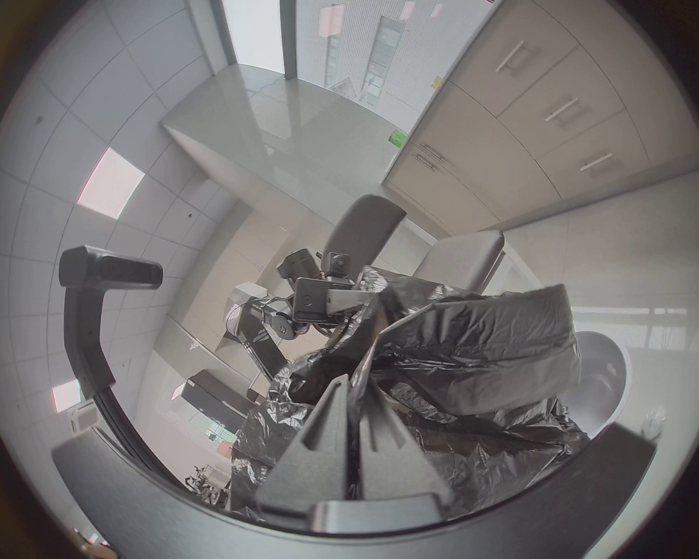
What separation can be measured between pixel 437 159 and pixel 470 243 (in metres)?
0.645

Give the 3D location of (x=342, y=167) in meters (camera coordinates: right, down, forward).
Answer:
(-0.052, -0.767, 1.167)

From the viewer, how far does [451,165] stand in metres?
0.773

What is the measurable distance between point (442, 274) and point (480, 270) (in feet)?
0.405

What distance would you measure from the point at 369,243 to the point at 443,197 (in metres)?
0.667

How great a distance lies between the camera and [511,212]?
30.98 inches

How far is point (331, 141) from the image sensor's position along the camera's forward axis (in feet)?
3.755

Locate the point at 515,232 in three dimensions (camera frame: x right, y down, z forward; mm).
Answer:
(880, -249, 780)

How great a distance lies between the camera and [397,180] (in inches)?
43.05

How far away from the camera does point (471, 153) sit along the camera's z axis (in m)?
0.645

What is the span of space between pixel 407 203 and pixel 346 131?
0.706 metres

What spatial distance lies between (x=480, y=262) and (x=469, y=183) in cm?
71.1

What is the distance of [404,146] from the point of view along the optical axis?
2.711ft

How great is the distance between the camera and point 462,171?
76.7 centimetres

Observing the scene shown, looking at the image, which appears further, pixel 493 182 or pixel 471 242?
pixel 493 182

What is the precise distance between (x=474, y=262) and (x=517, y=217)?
0.809m

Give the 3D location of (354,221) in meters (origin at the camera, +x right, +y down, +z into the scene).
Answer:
(0.018, -0.225, 0.713)

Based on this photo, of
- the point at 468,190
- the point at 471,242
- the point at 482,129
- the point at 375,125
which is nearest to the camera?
the point at 471,242

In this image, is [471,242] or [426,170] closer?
[471,242]

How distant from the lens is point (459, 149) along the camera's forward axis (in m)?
0.665

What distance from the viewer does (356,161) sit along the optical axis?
45.97 inches

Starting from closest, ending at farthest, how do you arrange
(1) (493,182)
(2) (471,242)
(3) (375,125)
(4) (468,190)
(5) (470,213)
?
(2) (471,242), (1) (493,182), (4) (468,190), (5) (470,213), (3) (375,125)
